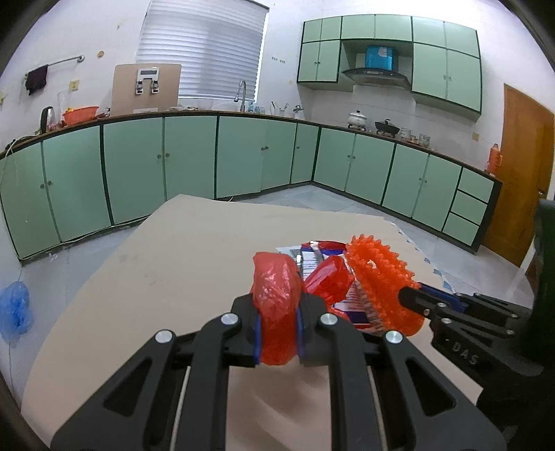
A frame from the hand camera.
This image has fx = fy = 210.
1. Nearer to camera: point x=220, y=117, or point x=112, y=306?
point x=112, y=306
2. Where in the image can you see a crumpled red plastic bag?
x=277, y=295
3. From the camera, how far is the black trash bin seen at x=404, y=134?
I can't find the black trash bin in this picture.
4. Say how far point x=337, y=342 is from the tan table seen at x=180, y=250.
about 29.9 centimetres
